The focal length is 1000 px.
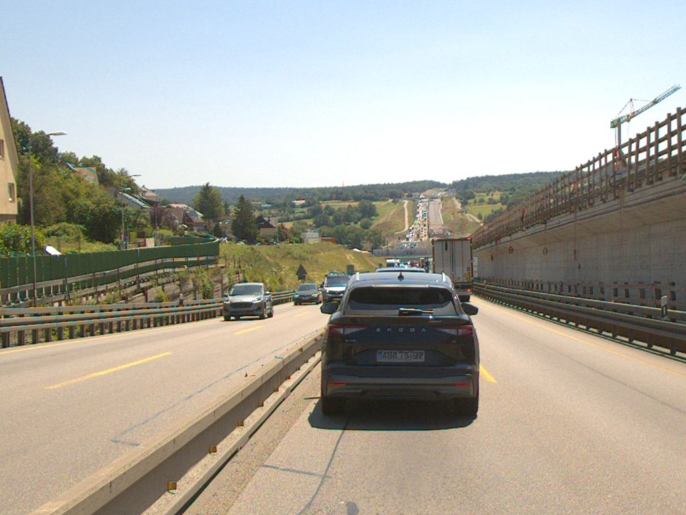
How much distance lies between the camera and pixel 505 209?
78500mm

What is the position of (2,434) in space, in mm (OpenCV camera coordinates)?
(-3452, 1718, 10432)

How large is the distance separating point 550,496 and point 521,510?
556 millimetres

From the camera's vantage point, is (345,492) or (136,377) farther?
(136,377)

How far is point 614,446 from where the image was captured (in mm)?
9080

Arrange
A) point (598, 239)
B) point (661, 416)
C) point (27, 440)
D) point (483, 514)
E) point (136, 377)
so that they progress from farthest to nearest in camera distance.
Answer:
point (598, 239)
point (136, 377)
point (661, 416)
point (27, 440)
point (483, 514)

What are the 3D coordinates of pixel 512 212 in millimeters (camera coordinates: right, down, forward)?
(12568, -3212, 73865)

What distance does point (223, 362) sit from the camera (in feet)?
63.9

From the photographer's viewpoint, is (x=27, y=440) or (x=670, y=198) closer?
(x=27, y=440)

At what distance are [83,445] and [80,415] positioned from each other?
86.5 inches

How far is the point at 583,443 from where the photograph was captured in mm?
9440

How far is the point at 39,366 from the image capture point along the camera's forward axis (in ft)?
61.3

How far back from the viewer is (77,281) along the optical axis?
34970 mm

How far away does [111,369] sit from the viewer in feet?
59.0

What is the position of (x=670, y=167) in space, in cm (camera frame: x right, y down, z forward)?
(982, -259, 2951)

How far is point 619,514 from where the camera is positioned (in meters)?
6.64

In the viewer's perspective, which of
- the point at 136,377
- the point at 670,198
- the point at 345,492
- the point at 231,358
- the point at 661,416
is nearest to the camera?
the point at 345,492

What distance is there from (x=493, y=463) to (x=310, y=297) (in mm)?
63421

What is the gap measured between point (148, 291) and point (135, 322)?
5221 millimetres

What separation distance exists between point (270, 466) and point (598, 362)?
38.3 feet

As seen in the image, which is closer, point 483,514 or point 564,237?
point 483,514

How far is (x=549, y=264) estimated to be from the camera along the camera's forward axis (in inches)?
2474

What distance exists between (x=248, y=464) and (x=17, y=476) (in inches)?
72.7
